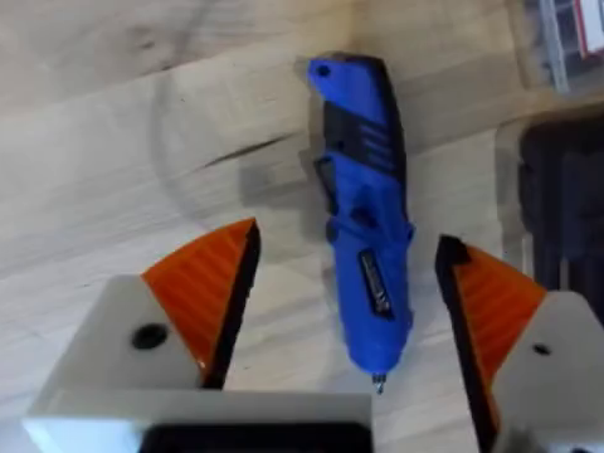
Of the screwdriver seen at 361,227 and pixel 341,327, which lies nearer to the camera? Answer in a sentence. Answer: Of the two, the screwdriver seen at 361,227 and pixel 341,327, the one nearest the camera is the screwdriver seen at 361,227.
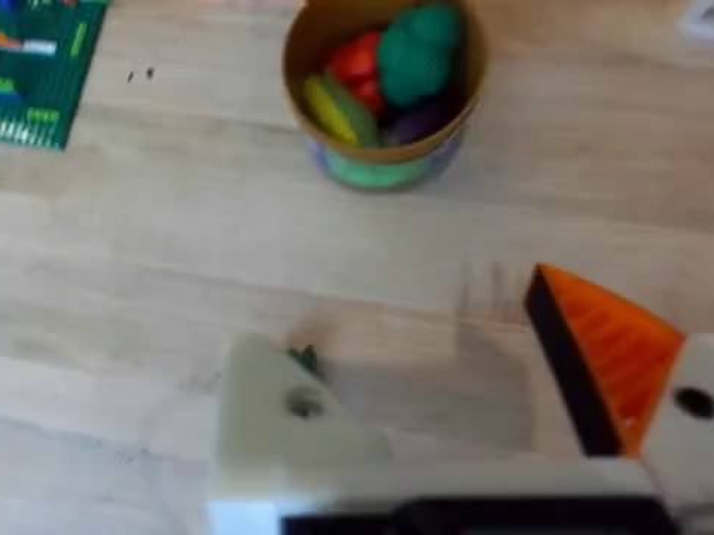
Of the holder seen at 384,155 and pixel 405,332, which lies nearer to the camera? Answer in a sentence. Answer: Of the two, the holder seen at 384,155 and pixel 405,332, the one nearest the camera is the holder seen at 384,155.
